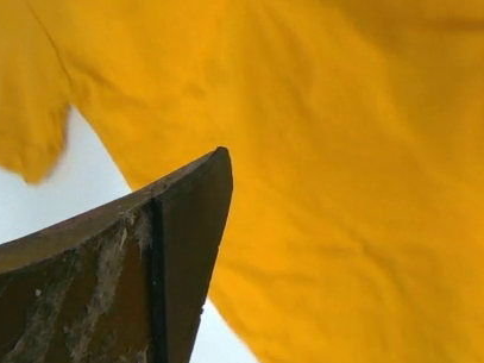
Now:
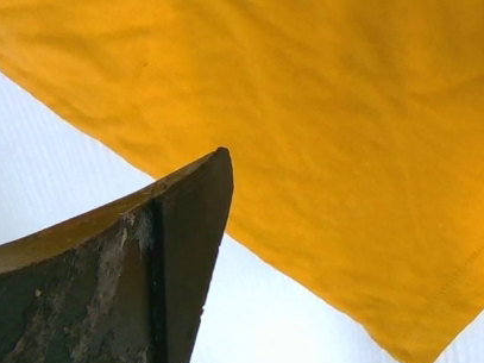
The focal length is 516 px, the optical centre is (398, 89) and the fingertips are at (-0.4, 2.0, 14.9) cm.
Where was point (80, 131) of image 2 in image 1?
[234, 334]
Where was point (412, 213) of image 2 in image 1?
out of view
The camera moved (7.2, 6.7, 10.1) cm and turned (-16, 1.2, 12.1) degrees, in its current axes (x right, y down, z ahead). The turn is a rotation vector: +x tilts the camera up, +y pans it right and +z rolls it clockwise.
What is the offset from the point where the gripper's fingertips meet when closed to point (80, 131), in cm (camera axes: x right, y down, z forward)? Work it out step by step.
In image 1: (234, 334)
Lens distortion: small
Without the rotation = (234, 334) rotated by (16, -1.2, -12.1) degrees = (274, 203)
Disparity in x = 274 − 80 = 194 px
Pixels from centre = 274 − 398 = -124 px
Depth = (focal length × move right − pixels from centre × move ahead) / disparity = (516 × 7.2 − (-124) × 10.1) / 194 = (3715.2 − (-1252.4)) / 194 = 4967.6 / 194 = 25.6 cm
Right of the camera ≈ -16.0 cm
Down from the camera ≈ 2.1 cm
From the fingertips = (right, down, depth) − fingertips = (-16.0, 2.1, 25.6) − (-0.4, 2.0, 14.9) = (-15.6, 0.1, 10.7) cm
Would closing now pinch that exact spot? no
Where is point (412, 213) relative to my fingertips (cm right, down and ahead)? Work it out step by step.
In image 1: out of view, so can't triangulate
Depth by eye ≈ 23.8 cm
Right of the camera = (x − centre x) × depth / focal length = (412 − 398) × 23.8 / 516 = 0.6 cm
Down from the camera = (y − centre y) × depth / focal length = (213 − 89) × 23.8 / 516 = 5.7 cm
From the fingertips = (right, down, depth) − fingertips = (0.6, 5.7, 23.8) − (-0.4, 2.0, 14.9) = (1.0, 3.7, 8.9) cm
Would closing now pinch that exact spot? no
